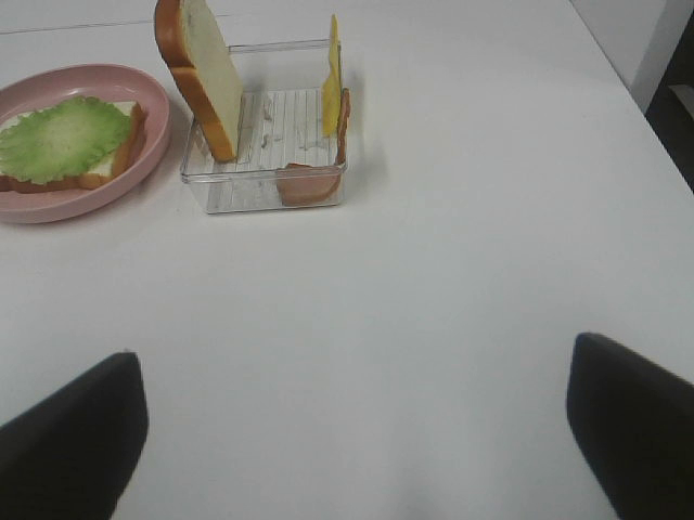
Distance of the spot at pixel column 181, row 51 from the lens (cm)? 41.9
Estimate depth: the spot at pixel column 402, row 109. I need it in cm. 53.5
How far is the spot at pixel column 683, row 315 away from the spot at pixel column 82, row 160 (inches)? 19.0
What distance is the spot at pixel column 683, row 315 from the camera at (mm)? 372
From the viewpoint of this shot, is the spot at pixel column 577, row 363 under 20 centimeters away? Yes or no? yes
